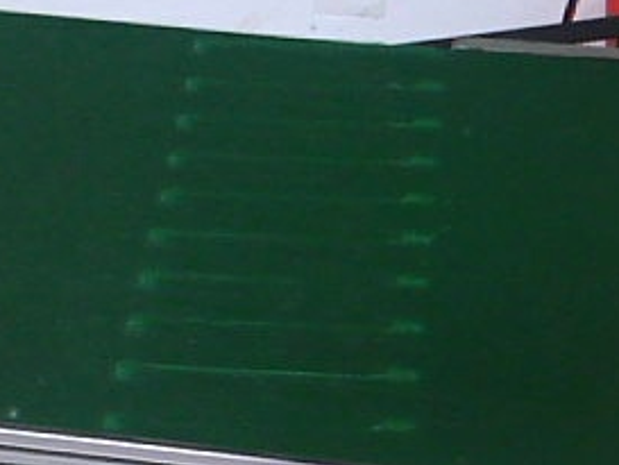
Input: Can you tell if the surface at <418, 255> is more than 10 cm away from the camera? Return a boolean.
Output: True
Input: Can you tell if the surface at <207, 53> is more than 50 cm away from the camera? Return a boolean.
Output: False
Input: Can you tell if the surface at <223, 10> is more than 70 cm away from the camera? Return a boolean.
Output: False
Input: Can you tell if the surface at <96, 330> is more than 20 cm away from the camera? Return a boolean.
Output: True
